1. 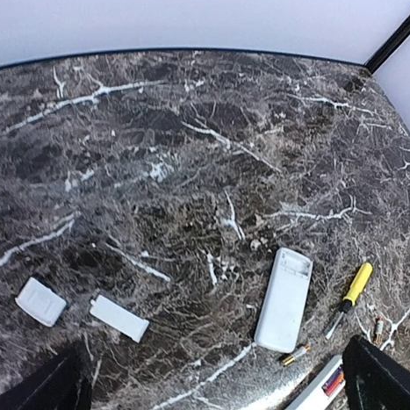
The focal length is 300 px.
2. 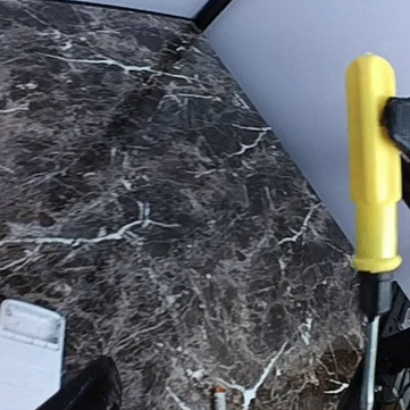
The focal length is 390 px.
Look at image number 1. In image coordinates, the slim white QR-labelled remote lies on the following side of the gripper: right.
